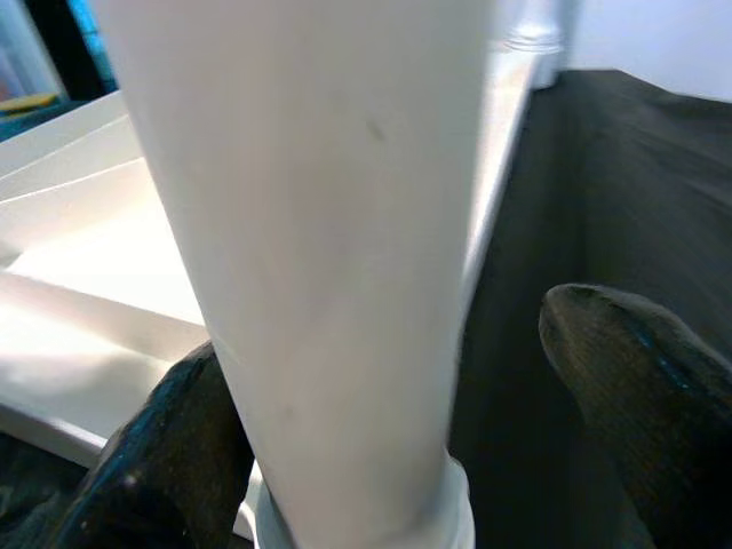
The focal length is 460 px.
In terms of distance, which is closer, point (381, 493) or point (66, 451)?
point (381, 493)

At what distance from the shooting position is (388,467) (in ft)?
0.214

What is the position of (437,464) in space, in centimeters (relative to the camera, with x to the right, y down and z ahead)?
(1.1, 3.2, 7.5)

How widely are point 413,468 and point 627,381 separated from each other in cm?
3.5

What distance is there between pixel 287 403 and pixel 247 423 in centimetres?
1.3

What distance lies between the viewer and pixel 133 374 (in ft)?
0.618

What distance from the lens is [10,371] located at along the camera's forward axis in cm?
18.9

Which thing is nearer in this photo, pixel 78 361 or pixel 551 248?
pixel 78 361

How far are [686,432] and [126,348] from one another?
0.202m

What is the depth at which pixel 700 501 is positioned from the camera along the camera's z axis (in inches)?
2.35

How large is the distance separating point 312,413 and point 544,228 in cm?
26.2

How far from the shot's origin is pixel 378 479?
0.216 feet

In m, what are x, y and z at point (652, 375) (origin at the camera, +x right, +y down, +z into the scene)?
(0.041, 0.016, 0.067)

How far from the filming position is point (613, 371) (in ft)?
0.242

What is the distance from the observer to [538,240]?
0.279 m

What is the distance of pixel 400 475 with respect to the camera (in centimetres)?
6.7

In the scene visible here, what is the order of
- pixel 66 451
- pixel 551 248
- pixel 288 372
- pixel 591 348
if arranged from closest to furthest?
pixel 288 372 < pixel 591 348 < pixel 66 451 < pixel 551 248

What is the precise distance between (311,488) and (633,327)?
55 millimetres

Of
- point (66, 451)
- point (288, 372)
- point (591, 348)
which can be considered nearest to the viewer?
point (288, 372)

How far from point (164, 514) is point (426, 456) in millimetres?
37

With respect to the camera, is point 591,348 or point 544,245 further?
point 544,245

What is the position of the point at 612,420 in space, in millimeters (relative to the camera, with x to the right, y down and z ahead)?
(39, 24, 74)

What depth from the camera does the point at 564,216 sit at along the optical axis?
30.3 cm
